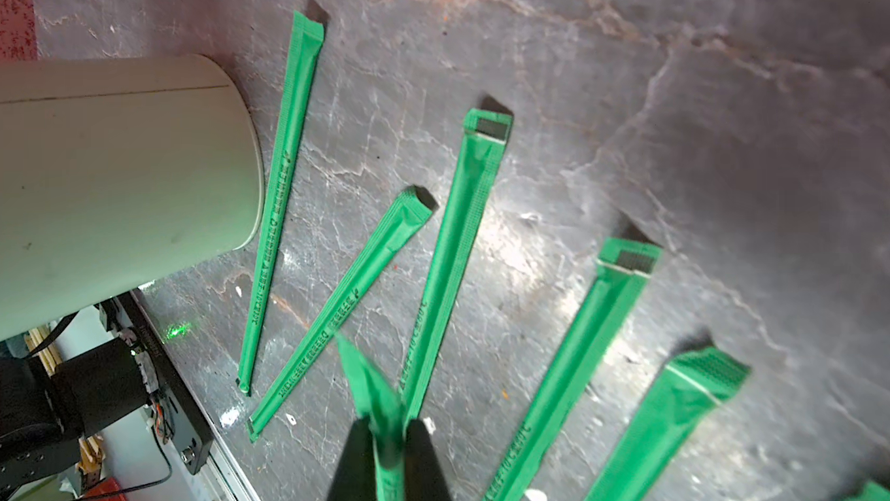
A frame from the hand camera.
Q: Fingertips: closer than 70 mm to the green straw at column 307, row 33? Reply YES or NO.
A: NO.
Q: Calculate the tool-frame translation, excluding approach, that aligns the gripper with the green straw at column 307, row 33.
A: 36 mm to the left / 64 mm up.
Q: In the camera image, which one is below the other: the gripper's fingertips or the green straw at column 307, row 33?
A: The gripper's fingertips.
